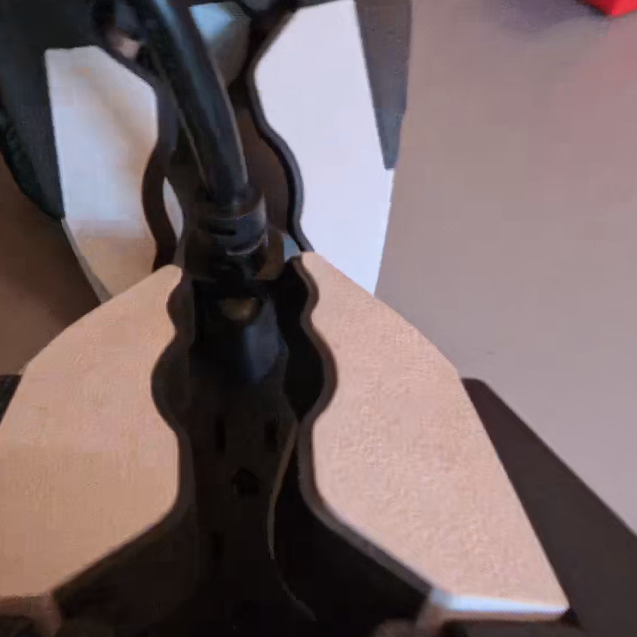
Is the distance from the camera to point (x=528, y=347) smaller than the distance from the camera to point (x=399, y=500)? No.
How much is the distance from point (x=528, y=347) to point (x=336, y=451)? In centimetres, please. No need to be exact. 13
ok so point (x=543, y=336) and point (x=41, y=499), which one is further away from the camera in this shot point (x=543, y=336)
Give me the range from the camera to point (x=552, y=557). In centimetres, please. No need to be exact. 7
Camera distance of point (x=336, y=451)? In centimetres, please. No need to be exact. 8
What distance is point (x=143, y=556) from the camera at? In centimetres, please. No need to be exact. 7
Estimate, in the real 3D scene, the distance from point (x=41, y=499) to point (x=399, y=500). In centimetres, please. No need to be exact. 4
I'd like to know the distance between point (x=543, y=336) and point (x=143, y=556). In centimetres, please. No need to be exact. 16
